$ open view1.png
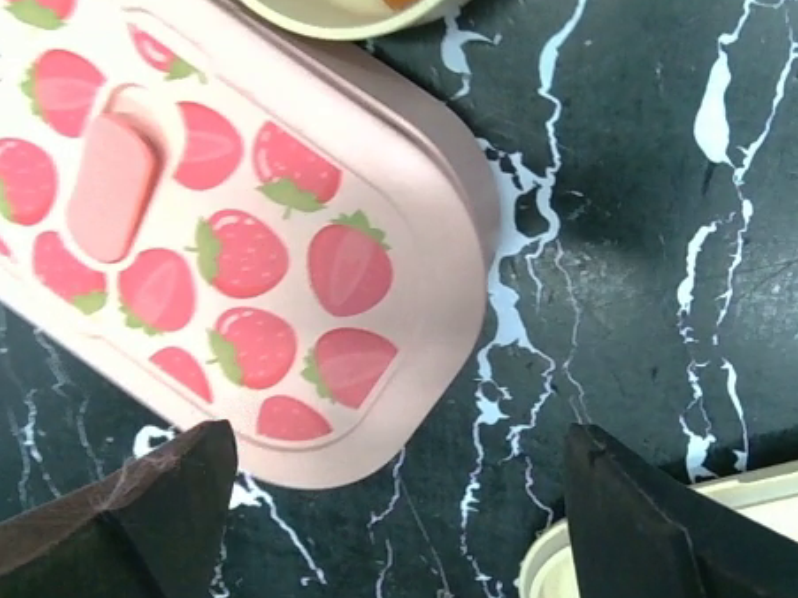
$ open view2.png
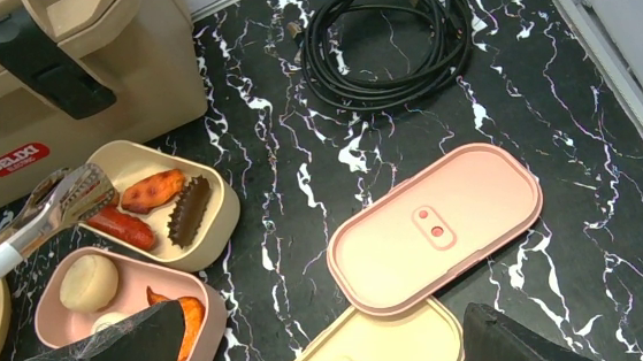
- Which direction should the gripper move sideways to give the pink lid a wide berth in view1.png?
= right
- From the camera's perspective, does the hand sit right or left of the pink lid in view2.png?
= left
